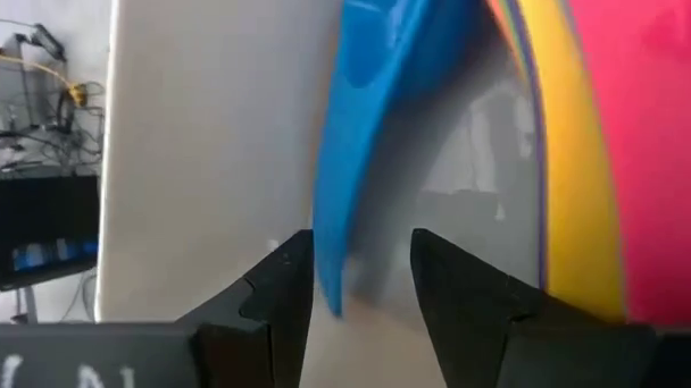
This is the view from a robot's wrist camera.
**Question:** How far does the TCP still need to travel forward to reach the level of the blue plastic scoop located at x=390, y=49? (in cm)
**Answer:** 1.2 cm

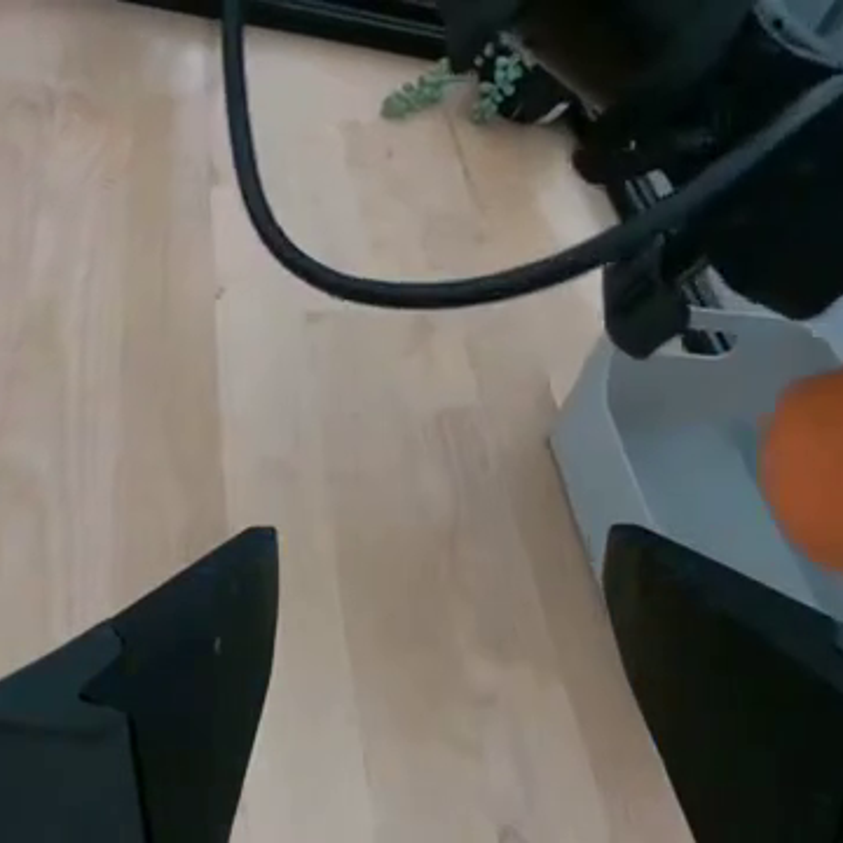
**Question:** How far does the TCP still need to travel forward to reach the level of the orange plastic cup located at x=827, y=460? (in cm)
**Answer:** 14.5 cm

